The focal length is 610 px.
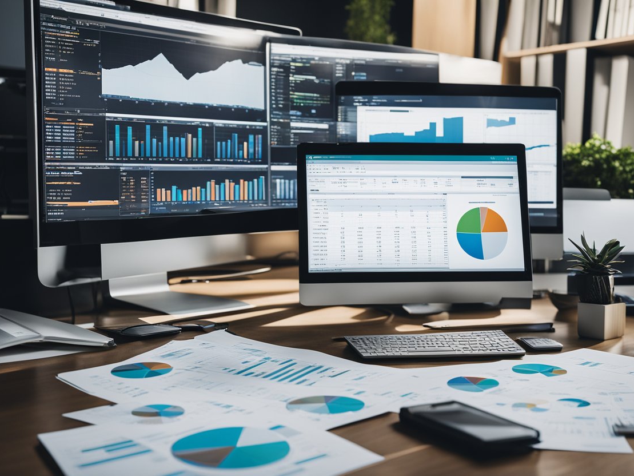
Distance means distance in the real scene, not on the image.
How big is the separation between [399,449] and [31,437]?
0.37 meters

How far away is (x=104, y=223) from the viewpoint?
1.11 m

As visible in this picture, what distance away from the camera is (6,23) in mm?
2051

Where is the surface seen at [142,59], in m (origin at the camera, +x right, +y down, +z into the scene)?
(-0.33, -0.34, 1.17)

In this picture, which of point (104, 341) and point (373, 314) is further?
point (373, 314)

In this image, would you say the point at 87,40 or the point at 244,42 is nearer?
the point at 87,40

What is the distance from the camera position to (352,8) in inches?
97.1

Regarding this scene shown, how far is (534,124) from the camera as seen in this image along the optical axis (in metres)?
1.33

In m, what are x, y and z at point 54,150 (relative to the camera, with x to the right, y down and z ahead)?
(-0.45, -0.15, 1.06)

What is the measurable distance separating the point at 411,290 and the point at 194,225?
17.7 inches

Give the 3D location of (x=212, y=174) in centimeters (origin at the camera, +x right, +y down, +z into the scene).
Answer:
(-22, -13, 128)

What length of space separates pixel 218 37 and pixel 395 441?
95 centimetres

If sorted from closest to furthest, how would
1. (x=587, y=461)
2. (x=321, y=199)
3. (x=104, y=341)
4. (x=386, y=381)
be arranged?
(x=587, y=461) → (x=386, y=381) → (x=104, y=341) → (x=321, y=199)

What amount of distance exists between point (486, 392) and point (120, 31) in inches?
35.5

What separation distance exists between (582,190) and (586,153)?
235mm

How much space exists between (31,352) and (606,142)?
1495 mm

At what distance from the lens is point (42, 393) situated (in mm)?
758

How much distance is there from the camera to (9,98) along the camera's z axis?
1.82 m

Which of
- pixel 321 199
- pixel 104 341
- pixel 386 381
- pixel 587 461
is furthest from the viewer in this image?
pixel 321 199

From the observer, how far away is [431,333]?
3.41 ft

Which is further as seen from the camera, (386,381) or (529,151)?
(529,151)

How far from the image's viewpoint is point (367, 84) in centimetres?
133

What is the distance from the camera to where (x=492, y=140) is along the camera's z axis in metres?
1.33
